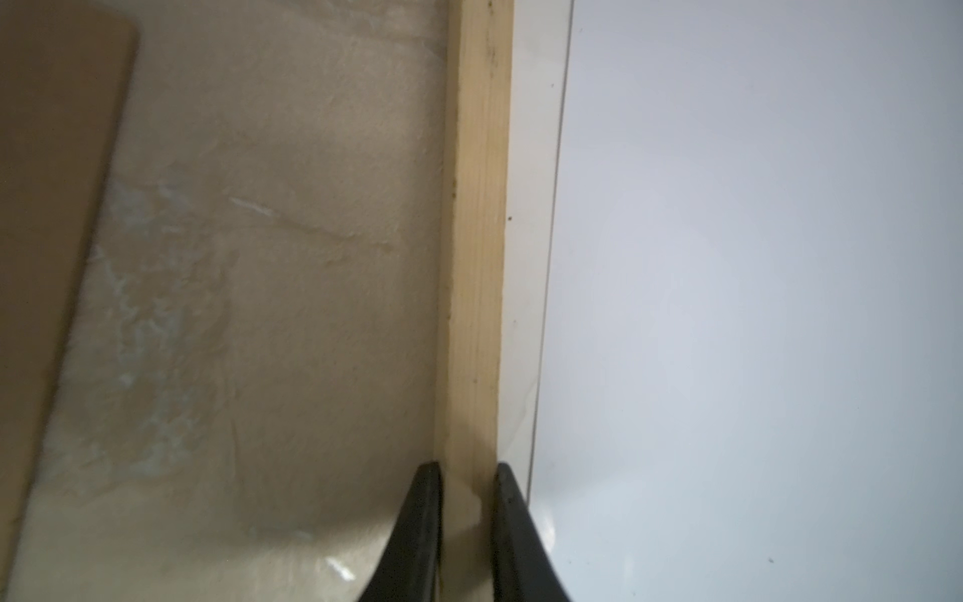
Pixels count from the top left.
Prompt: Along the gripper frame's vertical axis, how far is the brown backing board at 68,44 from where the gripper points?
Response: Up: 0.101 m

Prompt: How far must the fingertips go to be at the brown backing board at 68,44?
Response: Around 0.143 m

